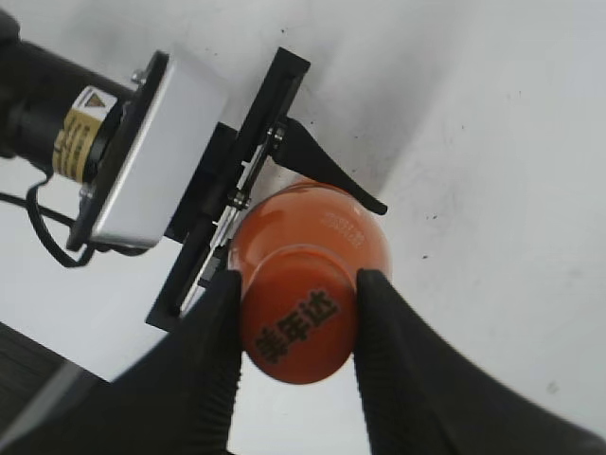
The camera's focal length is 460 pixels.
| camera depth of point column 22, row 271 | 358 millimetres |
| camera range to point column 142, row 185 | 157 millimetres |
| line length point column 290, row 271 to point column 329, row 347 | 20 millimetres |
